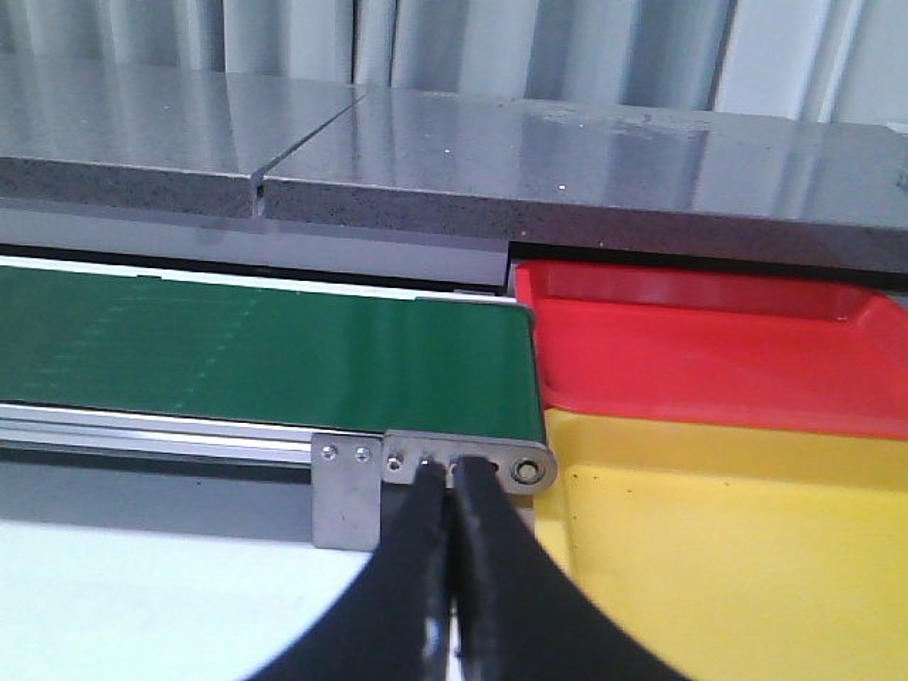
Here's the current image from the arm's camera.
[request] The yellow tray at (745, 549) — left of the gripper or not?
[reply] No
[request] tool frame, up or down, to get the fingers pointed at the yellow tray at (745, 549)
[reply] For pointing at the yellow tray at (745, 549), the required vertical shift in the end effector's frame is down.
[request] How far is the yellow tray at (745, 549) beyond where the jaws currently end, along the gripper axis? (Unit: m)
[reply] Along where the gripper points, the separation between its tips and the yellow tray at (745, 549) is 0.201 m.
